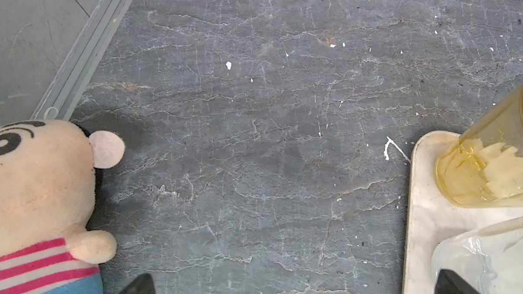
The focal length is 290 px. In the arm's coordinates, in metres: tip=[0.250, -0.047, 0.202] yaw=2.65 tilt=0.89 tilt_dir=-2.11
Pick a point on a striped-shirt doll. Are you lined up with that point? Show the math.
Striped-shirt doll: pixel (9, 223)
Where the gripper would land, going straight down: (284, 277)
Error right in the picture ≈ -0.193 m
Error up in the picture ≈ 0.034 m
Picture right, in the arm's axes = (cos(yaw), sin(yaw)) = (cos(2.65), sin(2.65)) = (-0.882, 0.472)
Picture up, in the arm's axes = (-sin(yaw), cos(yaw)) = (-0.472, -0.882)
Move = error right · picture right + error up · picture up = -0.193 · (-0.882, 0.472) + 0.034 · (-0.472, -0.882) = (0.154, -0.121) m
New position = tip + move = (0.250, -0.047) + (0.154, -0.121) = (0.404, -0.168) m
Distance to move = √(0.154² + (-0.121)²) = 0.196 m
Lined up (within 0.02 m)? 0.196 ≥ 0.02, so no
